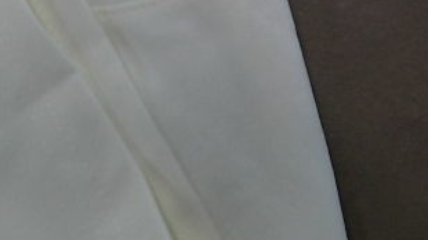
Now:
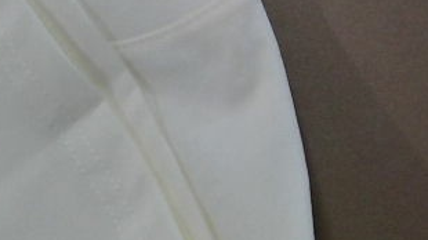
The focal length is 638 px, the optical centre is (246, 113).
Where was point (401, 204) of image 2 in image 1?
out of view
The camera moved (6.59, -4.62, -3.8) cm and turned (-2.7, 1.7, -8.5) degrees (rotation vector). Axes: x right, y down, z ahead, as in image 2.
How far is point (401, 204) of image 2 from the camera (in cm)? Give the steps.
Same point in image 1: out of view, so can't triangulate
Depth ≈ 18.7 cm
